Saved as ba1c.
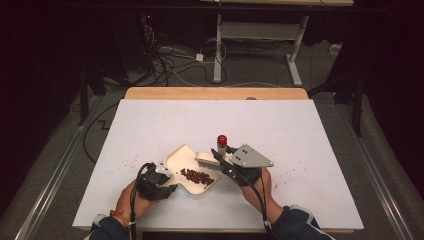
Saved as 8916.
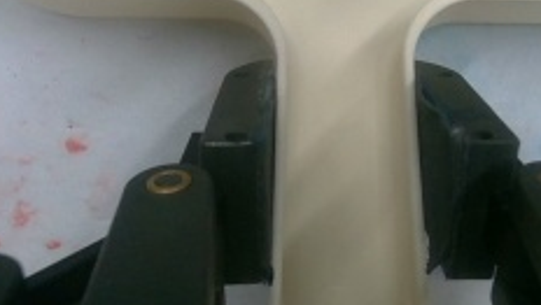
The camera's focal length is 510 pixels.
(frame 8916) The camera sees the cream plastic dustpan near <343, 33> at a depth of 0.103 meters.
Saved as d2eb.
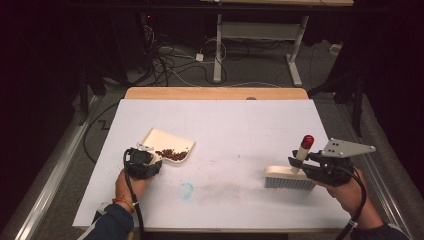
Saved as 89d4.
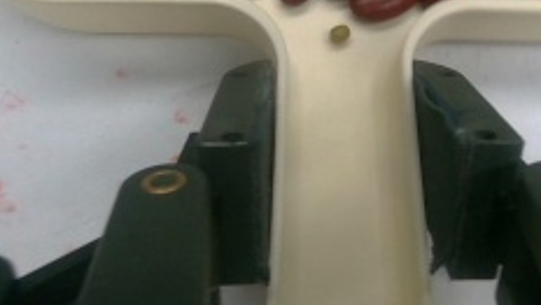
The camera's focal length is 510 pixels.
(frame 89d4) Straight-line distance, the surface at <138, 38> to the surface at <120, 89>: 0.013 meters.
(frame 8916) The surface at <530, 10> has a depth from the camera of 0.091 meters.
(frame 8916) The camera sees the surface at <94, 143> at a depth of 0.113 meters.
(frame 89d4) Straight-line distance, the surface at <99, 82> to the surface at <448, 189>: 0.083 meters.
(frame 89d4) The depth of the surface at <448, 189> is 0.067 meters.
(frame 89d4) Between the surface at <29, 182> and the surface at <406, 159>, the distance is 0.079 meters.
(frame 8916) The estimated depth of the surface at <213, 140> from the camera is 0.063 meters.
